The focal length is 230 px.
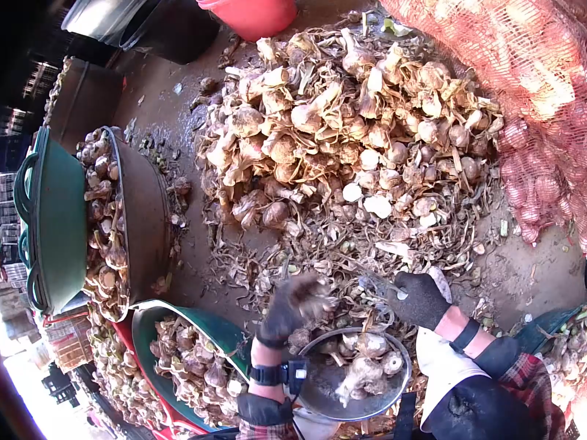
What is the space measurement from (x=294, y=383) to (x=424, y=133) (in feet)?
1.63

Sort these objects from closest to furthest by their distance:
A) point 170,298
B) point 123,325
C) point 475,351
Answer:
point 475,351
point 123,325
point 170,298

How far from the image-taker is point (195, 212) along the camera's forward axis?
0.62m

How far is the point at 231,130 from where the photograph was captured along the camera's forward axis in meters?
0.42

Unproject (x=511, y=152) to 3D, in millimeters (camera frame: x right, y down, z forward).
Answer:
(468, -159, 302)

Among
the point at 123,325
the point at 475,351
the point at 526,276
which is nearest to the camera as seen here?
the point at 475,351

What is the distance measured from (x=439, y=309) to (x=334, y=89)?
0.39 m

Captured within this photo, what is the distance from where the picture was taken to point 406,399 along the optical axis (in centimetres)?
28.0

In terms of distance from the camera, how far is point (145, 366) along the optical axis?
1.791 ft

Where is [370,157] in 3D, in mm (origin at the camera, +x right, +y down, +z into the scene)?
(151, -126, 419)

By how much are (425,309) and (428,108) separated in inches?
14.41

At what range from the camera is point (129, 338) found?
543 mm

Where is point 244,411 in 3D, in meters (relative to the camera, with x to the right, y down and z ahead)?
(-0.091, 0.304, 0.258)

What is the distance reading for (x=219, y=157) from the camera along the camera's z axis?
429 mm

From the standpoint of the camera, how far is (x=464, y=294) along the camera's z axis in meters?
0.39

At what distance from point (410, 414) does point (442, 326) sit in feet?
0.58

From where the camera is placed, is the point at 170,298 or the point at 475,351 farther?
the point at 170,298

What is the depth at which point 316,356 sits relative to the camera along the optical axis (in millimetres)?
475

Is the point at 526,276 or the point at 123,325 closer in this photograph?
the point at 526,276

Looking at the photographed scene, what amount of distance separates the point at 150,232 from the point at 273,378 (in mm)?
493

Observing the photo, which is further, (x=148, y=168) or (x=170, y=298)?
(x=170, y=298)

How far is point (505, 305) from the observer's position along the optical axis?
1.137 ft

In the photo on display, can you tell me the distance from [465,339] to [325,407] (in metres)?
0.41
